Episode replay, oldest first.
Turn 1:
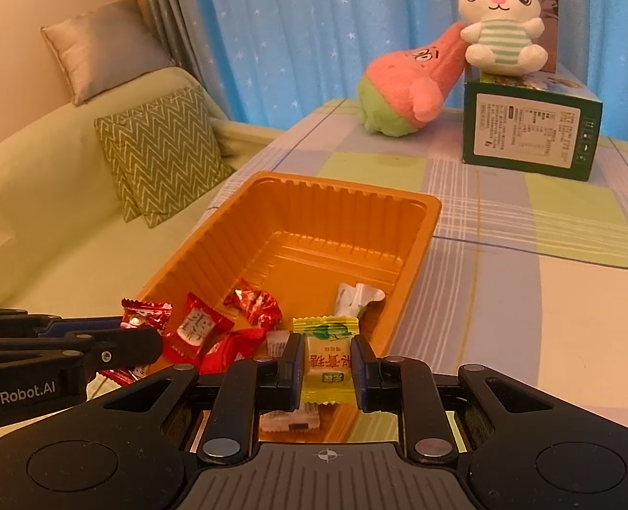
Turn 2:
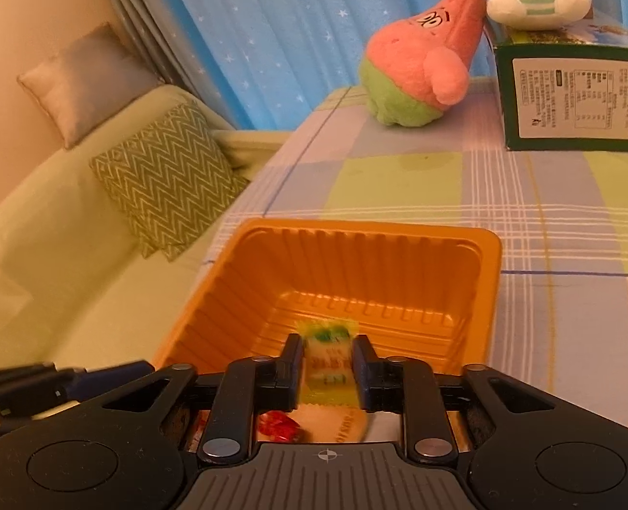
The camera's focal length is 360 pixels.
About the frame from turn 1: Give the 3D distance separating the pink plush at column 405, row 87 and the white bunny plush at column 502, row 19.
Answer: 19.0 cm
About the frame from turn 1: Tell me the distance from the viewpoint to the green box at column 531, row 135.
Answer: 41.7 cm
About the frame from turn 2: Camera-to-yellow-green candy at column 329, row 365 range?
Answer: 13.7 cm
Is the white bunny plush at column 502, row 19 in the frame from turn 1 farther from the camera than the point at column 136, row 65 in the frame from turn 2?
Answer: No
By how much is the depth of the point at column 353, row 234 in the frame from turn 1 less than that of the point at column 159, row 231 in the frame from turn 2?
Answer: 65.5 cm
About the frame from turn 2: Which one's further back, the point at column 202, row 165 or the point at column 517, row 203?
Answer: The point at column 202, row 165
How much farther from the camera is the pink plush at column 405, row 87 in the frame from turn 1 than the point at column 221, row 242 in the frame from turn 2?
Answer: 8.3 cm
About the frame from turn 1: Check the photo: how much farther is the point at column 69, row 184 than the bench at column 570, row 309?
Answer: 72.2 cm
